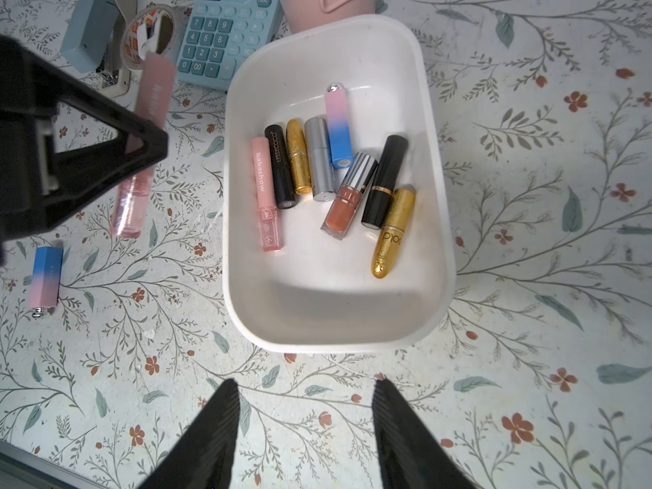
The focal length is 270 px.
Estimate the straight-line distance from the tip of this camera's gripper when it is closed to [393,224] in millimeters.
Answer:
170

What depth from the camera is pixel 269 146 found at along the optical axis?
0.272 meters

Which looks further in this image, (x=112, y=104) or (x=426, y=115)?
(x=426, y=115)

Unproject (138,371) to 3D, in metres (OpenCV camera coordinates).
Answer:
(-0.202, 0.128, 0.285)

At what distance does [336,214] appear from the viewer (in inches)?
9.90

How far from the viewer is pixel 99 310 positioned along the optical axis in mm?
308

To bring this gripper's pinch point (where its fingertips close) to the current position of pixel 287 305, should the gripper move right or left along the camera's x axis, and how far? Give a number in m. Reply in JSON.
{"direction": "left", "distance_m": 0.033}

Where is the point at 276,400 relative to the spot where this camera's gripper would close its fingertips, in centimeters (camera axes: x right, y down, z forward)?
(-4.1, 8.5, 15.7)

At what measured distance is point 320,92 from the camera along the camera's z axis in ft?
0.934

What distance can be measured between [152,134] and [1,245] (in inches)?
3.36

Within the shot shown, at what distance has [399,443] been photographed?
2.90 inches

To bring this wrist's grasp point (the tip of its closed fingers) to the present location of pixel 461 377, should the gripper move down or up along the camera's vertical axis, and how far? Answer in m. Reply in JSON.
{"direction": "down", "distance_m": 0.051}

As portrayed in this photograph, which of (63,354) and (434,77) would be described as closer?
(434,77)

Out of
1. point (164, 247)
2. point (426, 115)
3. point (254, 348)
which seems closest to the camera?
point (426, 115)

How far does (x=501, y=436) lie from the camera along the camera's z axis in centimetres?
21.8

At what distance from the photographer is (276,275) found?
270 mm

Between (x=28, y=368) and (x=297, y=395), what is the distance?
1.118ft

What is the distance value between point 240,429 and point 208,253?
6.48 inches

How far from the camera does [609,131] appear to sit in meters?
0.241

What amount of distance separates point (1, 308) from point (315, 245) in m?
0.434

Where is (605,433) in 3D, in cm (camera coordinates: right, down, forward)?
(19.5, 12.3, 20.8)

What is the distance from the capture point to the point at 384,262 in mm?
242

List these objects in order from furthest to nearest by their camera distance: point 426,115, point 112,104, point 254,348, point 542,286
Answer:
point 254,348
point 542,286
point 426,115
point 112,104

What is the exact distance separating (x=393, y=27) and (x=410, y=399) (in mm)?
282

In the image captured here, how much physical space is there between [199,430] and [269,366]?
0.201 meters

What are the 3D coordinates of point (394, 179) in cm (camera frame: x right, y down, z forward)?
(6.0, -5.5, 24.9)
